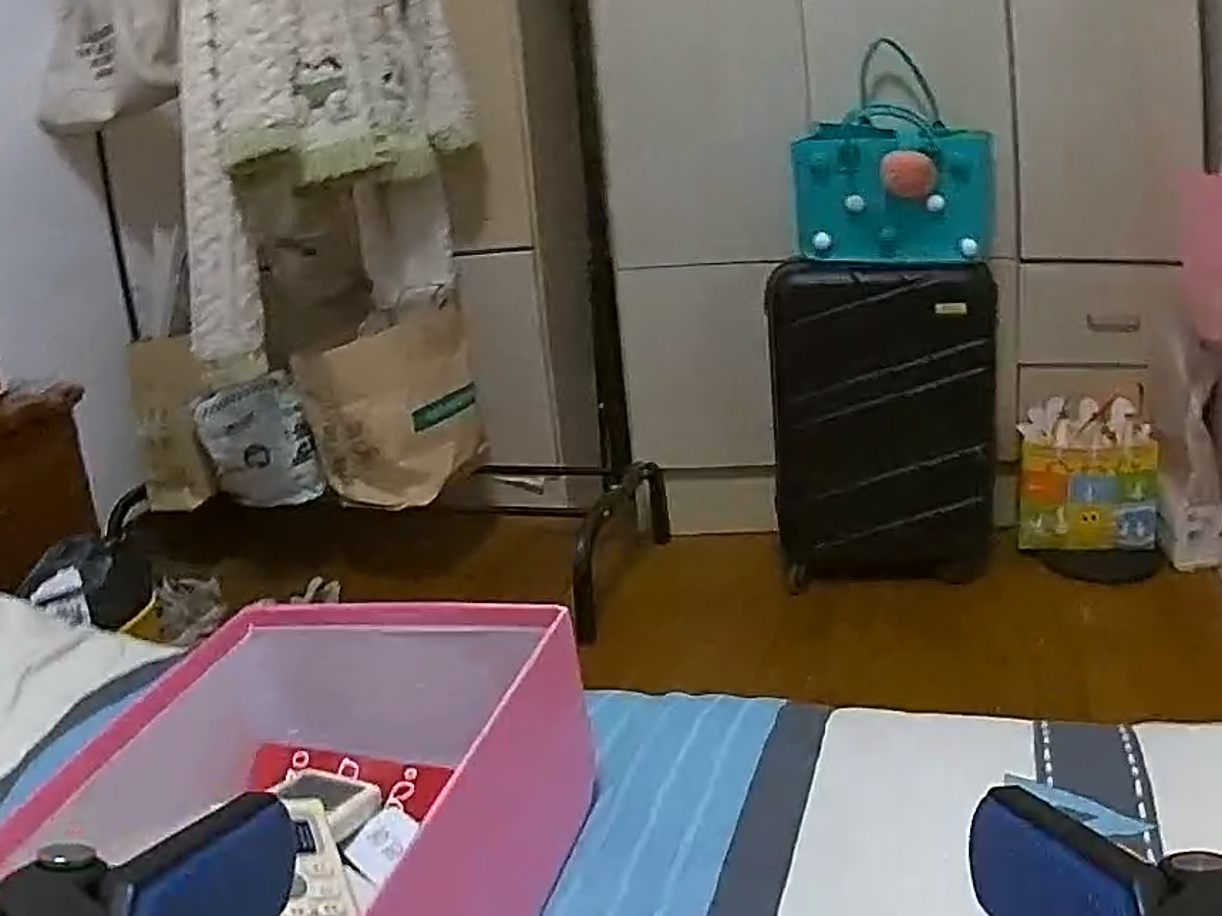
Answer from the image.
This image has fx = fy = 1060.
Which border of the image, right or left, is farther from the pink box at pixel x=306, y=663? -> Right.
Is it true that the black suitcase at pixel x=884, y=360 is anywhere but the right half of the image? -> No.
